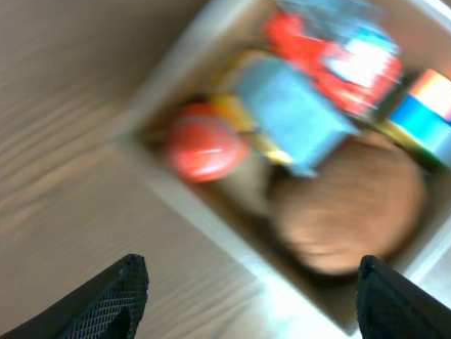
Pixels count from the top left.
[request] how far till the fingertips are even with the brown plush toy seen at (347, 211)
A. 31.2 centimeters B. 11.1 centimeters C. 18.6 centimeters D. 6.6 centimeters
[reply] B
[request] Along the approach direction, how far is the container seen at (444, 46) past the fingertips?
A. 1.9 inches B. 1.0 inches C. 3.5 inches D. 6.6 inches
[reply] D
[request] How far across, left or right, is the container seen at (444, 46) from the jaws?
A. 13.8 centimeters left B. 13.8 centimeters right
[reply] B
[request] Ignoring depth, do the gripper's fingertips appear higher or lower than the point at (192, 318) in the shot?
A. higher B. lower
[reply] A
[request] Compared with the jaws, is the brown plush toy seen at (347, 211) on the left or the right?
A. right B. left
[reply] A
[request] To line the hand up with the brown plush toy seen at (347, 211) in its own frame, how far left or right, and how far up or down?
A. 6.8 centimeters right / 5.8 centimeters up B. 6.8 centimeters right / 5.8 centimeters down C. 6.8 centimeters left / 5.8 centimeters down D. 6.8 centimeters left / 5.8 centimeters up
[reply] B
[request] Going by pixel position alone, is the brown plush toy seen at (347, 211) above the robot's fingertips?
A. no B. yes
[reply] B
